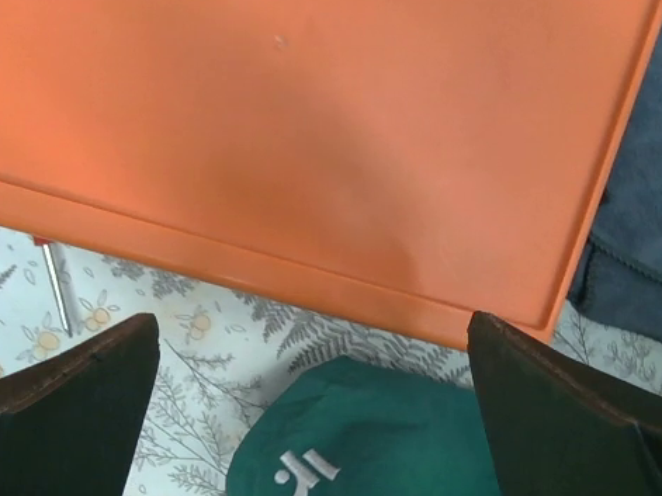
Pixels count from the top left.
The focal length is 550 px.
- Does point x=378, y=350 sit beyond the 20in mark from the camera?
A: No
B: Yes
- A
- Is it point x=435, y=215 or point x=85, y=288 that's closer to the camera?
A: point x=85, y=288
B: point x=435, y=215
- B
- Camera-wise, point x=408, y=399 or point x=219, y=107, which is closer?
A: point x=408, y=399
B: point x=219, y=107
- B
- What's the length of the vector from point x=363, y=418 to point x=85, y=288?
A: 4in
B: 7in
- B
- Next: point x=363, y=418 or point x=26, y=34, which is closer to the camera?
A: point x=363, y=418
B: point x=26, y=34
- B
